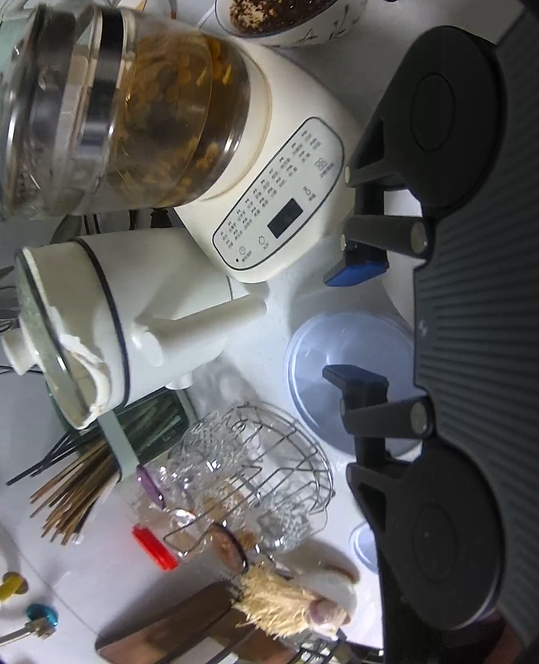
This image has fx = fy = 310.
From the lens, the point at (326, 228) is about 19.5 cm away.
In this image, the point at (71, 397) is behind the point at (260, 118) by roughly 3.8 cm.
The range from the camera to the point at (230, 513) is 24.1 cm.
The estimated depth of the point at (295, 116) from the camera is 17.6 cm.
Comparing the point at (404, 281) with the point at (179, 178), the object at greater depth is the point at (179, 178).
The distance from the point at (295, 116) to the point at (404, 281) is 13.4 cm.
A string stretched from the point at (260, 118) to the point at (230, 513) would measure 32.3 cm.
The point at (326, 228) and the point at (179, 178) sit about 10.7 cm from each other.
